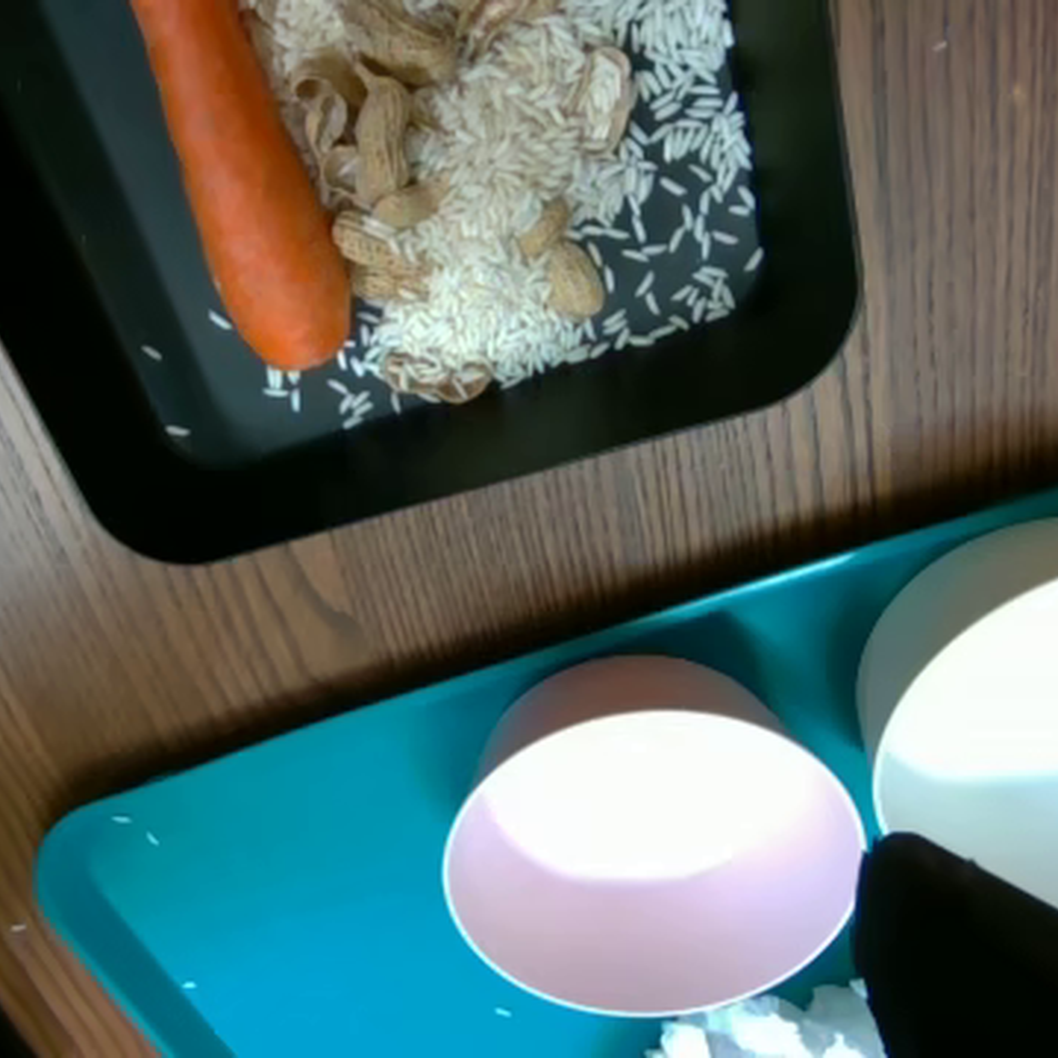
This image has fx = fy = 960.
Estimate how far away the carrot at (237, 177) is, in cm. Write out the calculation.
Actual size ≈ 2.6 cm
Opposite edges: (189, 195), (297, 156)
Size in the image = √((297 − 189)² + (195 − 156)²) = 115 px
Depth = focal length × actual size / size in the image = 960 × 2.6 / 115 = 21.7 cm
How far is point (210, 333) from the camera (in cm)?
25.5
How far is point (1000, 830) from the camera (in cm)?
29.0
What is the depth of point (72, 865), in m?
0.342
